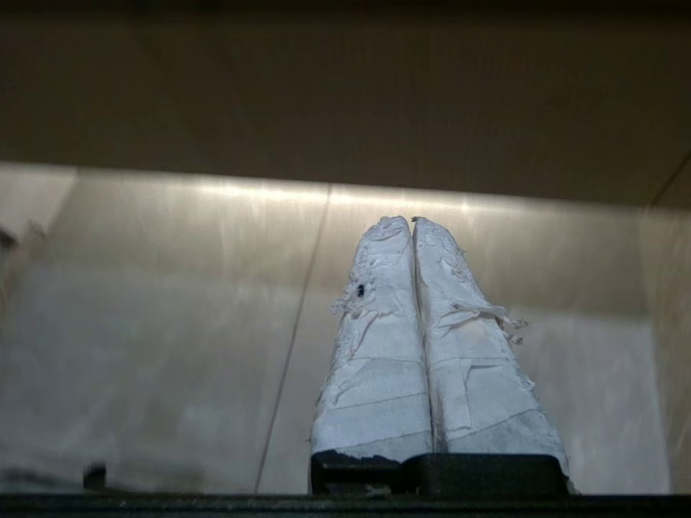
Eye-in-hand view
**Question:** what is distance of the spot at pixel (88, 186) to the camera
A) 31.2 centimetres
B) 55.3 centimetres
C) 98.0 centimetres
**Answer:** C)

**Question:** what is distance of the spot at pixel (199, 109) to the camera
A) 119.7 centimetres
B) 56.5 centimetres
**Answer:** B)

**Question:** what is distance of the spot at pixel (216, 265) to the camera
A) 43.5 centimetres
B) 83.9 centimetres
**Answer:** B)

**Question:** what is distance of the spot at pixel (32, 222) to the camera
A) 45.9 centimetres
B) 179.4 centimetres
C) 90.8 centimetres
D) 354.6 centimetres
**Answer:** C)

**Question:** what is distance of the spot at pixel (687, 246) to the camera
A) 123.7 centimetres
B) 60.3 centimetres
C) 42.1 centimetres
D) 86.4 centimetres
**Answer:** B)

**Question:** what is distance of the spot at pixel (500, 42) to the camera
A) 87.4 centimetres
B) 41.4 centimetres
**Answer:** B)

